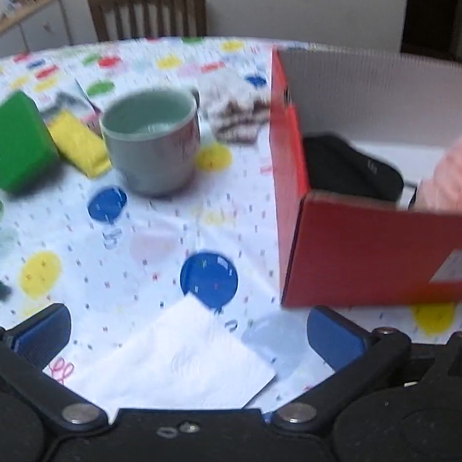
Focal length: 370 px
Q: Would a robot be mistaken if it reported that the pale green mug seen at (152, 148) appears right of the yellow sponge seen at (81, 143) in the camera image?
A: no
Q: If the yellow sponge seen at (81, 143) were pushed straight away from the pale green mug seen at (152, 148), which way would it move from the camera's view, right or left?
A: left
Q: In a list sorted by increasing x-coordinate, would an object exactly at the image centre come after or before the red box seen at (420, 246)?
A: before
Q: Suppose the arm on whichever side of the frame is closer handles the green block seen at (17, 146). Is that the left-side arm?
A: yes
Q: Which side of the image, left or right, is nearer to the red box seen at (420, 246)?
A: right
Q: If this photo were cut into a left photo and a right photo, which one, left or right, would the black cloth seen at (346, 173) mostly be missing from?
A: left
